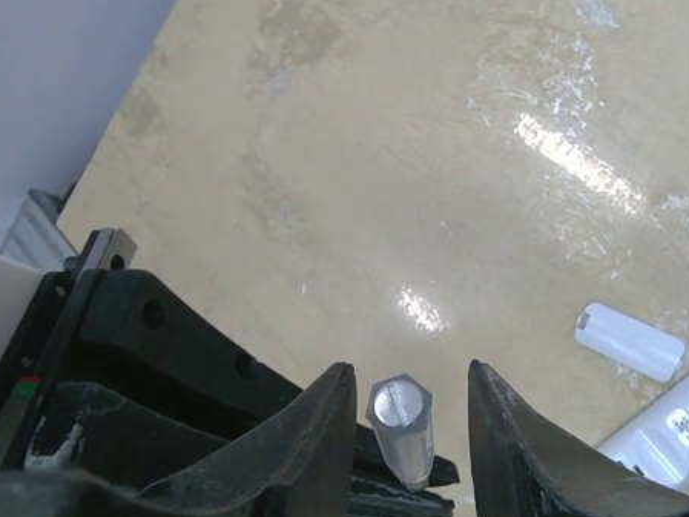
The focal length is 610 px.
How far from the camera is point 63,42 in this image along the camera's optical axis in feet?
1.905

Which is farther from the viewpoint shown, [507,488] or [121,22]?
[121,22]

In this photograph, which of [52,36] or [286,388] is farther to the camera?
[52,36]

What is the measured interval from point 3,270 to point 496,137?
1.058ft

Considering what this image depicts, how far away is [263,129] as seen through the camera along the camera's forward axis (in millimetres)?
512

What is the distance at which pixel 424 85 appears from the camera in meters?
0.435

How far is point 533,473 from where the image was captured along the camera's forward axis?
0.249ft

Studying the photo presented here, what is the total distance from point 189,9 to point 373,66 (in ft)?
0.690

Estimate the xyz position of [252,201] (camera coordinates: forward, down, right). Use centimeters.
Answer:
(51.0, -4.6, -7.4)

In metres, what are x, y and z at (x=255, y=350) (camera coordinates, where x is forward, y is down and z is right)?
(0.492, 0.074, -0.071)

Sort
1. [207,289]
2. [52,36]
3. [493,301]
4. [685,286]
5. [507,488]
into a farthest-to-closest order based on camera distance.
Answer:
[52,36] → [207,289] → [493,301] → [685,286] → [507,488]

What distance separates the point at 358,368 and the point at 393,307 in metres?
0.053

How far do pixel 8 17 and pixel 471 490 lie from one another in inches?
20.76

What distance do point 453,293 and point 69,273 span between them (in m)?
0.281

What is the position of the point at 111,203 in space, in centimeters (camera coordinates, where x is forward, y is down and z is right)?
(60.5, -5.1, -21.9)

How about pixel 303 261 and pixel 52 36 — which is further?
pixel 52 36

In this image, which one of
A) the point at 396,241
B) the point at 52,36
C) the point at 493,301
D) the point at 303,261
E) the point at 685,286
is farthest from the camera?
the point at 52,36

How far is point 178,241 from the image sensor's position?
55.1 centimetres

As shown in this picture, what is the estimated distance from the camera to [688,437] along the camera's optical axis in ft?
0.979

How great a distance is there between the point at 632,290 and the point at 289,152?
0.282 meters

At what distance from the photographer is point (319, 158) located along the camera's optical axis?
47.7 centimetres

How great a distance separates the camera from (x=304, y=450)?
89mm

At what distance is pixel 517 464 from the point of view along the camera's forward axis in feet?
0.264
